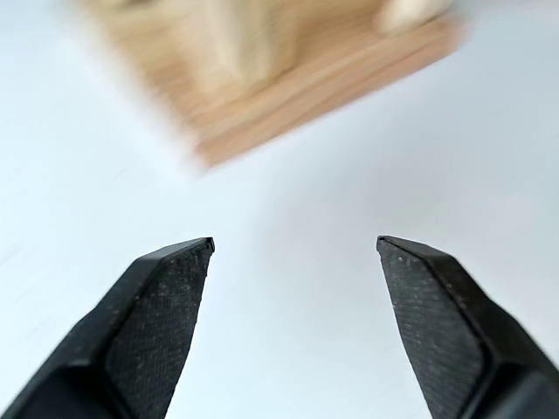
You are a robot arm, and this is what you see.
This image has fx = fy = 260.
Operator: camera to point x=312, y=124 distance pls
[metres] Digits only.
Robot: 0.179
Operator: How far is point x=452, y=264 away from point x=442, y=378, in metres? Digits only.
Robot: 0.027
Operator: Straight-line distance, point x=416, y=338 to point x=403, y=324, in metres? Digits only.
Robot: 0.008
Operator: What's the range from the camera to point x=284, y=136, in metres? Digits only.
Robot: 0.172
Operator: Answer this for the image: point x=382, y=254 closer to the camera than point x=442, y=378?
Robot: No.
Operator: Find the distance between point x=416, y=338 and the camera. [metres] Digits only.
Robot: 0.075
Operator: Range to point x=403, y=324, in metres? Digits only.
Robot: 0.083
